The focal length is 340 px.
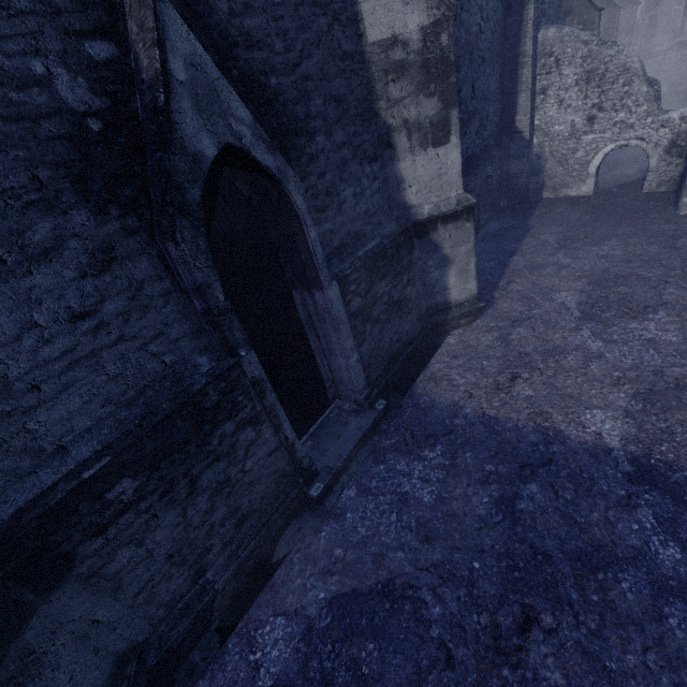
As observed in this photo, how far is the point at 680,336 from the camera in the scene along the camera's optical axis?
212 inches

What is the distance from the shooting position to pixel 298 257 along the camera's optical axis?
4422 millimetres

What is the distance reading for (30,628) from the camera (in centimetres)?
249

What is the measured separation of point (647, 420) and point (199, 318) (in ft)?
18.3

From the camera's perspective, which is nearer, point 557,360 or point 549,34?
point 557,360

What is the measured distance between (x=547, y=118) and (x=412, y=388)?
10.5 metres

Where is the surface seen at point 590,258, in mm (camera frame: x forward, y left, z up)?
(7965, -5737, 1979)

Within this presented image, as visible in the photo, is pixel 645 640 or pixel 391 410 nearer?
pixel 645 640

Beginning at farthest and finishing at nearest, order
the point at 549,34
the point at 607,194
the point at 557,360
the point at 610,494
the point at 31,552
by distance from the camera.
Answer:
the point at 607,194 > the point at 549,34 > the point at 557,360 > the point at 610,494 > the point at 31,552

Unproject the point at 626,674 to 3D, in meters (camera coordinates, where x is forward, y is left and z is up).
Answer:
(2.73, -2.25, -2.63)

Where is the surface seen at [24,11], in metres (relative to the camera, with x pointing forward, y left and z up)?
(2.20, 2.05, 2.13)

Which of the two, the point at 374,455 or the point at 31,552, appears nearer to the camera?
the point at 31,552

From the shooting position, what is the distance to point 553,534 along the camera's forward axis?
3646 mm

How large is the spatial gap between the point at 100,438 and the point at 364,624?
10.0 feet

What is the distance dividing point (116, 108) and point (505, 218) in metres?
11.5

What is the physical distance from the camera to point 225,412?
11.7 feet

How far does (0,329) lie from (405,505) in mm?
4259

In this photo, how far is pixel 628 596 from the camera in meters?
3.10

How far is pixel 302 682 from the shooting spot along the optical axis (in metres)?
3.20

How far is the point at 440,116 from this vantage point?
527 cm

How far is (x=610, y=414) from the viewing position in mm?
4602

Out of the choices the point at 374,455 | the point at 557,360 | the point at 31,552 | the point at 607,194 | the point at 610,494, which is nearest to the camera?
the point at 31,552

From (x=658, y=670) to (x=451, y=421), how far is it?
2.98m
